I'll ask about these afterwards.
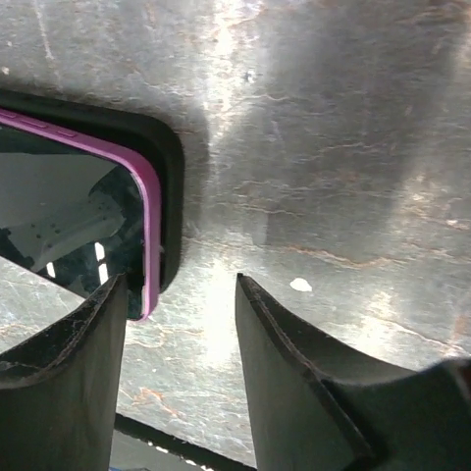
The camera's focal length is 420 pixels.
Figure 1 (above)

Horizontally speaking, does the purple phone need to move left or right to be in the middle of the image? right
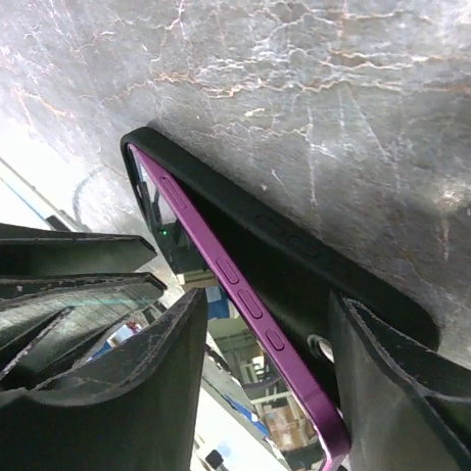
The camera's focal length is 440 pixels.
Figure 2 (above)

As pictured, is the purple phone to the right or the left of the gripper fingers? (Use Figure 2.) right
